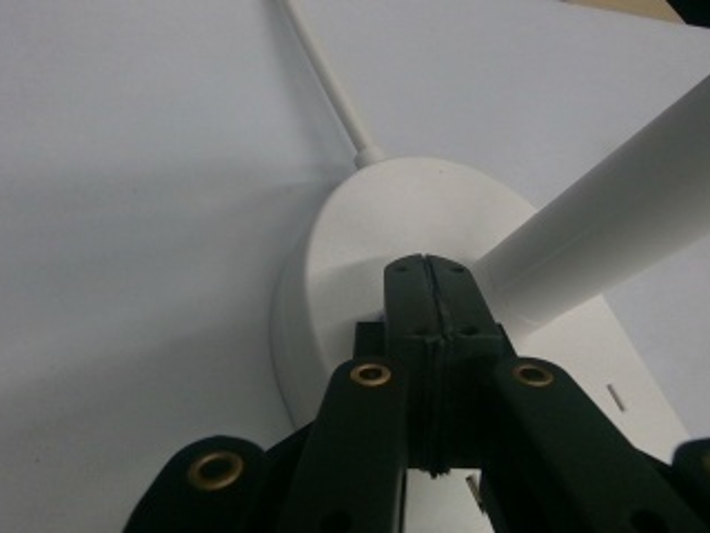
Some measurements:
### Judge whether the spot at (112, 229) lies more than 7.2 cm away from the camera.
yep

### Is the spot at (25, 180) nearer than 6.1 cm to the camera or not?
nope

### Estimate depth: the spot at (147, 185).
13.9 cm

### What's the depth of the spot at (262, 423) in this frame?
12.1 cm

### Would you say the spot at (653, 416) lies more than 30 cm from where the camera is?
nope

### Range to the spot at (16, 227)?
12.0 cm

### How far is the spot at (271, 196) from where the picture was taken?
15.4 cm

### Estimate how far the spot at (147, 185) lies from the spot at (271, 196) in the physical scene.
3.6 cm

